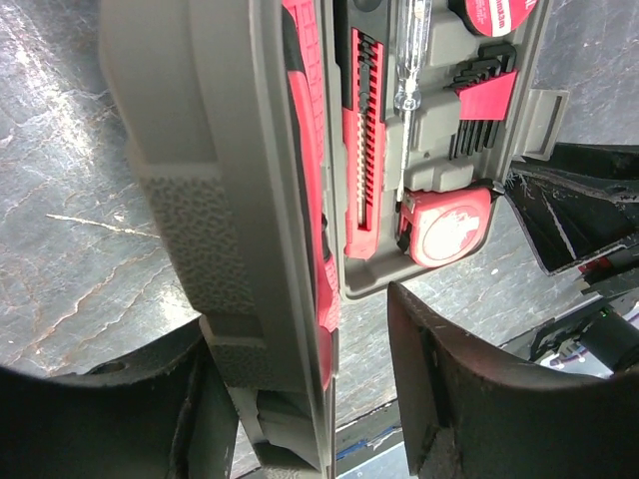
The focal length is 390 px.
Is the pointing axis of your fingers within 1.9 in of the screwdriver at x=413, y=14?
no

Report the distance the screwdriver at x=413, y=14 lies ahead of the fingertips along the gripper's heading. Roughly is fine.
Roughly 10 cm ahead of the tips.

